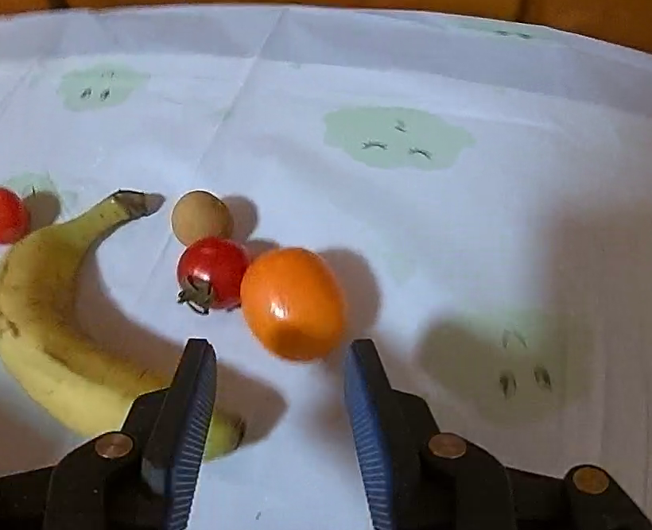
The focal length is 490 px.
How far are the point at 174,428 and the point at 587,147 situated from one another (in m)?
0.233

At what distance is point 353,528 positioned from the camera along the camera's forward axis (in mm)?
139

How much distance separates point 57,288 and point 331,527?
134 millimetres

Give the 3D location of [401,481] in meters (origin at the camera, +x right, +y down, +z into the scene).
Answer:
(0.013, 0.036, 0.076)

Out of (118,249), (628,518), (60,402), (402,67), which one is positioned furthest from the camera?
(402,67)

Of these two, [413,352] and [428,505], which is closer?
[428,505]

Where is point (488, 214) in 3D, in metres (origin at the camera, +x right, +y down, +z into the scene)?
(0.070, -0.021, 0.202)

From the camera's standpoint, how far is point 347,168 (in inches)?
8.60

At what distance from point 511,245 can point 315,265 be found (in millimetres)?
87

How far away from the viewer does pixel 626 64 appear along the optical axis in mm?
258

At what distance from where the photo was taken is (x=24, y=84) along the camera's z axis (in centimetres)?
27.0

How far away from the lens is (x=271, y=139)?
0.753 feet

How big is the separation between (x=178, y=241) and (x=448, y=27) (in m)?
0.214

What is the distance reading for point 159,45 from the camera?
0.280 meters

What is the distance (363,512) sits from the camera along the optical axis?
0.466 ft

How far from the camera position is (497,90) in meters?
0.245

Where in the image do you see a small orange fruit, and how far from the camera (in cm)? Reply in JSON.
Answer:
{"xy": [292, 304], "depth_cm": 15.5}

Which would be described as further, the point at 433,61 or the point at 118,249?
the point at 433,61
